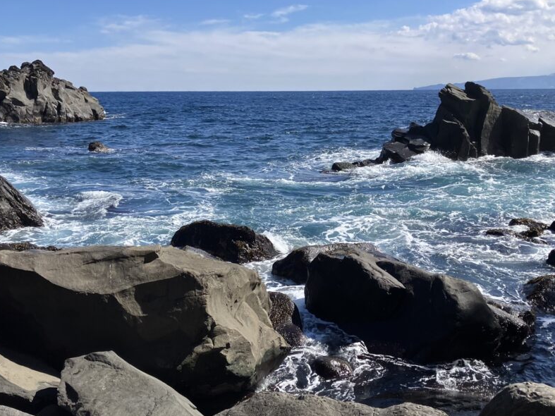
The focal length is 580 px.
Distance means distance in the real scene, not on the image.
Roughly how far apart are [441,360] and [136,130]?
47007 millimetres

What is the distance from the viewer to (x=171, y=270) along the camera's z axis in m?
7.65

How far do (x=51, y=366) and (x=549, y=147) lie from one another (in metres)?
31.5

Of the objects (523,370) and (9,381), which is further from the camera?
(523,370)

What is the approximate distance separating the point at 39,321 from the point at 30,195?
636 inches

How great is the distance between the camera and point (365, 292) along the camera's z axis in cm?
992

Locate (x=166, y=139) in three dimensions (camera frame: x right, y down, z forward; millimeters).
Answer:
(-8268, -5104, 43610)

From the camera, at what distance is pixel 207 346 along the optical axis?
7.40 meters

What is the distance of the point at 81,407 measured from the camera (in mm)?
6006

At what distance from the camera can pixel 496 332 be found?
9146 millimetres

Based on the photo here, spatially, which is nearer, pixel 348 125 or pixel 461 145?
pixel 461 145

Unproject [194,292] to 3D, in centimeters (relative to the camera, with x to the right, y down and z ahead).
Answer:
(-106, 110, 757)

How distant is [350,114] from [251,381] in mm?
65725

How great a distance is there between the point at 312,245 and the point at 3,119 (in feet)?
166

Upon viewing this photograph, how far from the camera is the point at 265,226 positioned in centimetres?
1748

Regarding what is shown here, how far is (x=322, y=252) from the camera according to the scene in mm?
11230

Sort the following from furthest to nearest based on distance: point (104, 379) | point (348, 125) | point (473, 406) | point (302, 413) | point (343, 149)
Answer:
point (348, 125), point (343, 149), point (473, 406), point (104, 379), point (302, 413)

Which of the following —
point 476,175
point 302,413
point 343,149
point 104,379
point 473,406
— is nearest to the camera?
point 302,413

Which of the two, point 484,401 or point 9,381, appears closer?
point 9,381

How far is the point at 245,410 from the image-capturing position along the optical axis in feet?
17.3

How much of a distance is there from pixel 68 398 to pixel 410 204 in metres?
15.9

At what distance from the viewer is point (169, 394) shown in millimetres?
6296

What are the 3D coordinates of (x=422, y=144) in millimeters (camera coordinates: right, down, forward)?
(8036, -3490, 31521)
